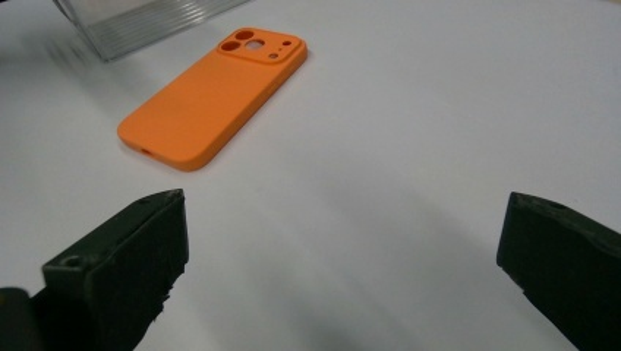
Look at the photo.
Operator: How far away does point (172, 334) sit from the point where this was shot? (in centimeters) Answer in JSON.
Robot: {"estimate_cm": 14.2}
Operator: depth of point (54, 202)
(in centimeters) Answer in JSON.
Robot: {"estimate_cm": 19.7}
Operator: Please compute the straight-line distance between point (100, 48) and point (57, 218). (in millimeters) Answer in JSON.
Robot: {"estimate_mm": 187}
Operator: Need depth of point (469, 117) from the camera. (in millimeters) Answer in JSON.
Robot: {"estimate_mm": 209}
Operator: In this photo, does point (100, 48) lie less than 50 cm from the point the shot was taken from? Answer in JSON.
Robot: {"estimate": true}
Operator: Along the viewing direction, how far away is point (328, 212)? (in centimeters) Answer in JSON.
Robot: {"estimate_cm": 17.4}
